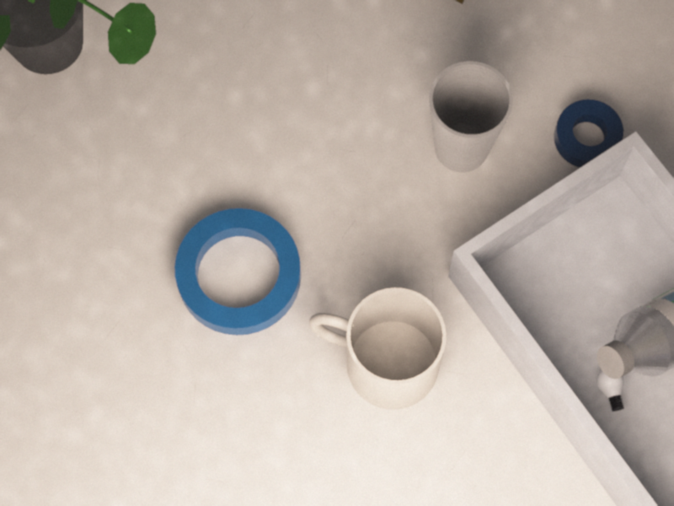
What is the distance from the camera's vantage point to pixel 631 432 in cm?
131.9

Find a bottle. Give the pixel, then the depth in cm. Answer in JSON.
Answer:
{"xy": [642, 341], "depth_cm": 125.1}

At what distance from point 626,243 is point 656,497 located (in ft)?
0.771

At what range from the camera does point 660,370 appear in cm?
126.4

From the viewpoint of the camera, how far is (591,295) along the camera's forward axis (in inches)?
53.49

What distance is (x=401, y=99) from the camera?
1.424 m

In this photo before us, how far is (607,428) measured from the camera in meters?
1.320

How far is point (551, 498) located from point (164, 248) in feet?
1.370

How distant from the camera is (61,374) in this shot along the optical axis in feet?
4.400

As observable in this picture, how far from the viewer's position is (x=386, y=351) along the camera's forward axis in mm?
1342

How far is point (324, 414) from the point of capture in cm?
132.8

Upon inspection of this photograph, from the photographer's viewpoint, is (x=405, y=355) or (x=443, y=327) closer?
(x=443, y=327)

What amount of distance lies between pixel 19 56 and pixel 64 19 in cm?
21.8

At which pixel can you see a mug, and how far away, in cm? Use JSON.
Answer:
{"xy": [389, 346], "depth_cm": 134.4}

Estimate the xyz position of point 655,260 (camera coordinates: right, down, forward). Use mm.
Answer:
(293, 7, 1369)

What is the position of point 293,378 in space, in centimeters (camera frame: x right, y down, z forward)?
(-3.9, 11.3, 133.9)

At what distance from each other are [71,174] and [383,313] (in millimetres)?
328

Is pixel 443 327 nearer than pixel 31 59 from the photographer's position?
Yes
